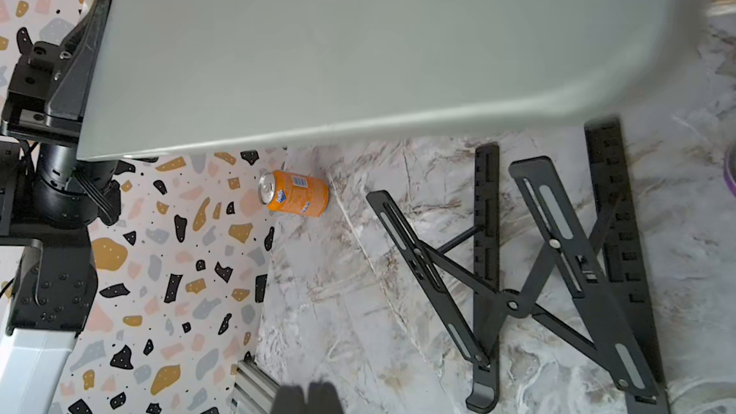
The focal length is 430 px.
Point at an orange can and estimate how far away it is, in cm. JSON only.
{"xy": [293, 193], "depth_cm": 72.0}
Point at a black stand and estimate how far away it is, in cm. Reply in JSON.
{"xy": [606, 287], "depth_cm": 32.6}
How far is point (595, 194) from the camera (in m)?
0.418
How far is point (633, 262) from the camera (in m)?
0.387
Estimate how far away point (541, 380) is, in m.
0.438
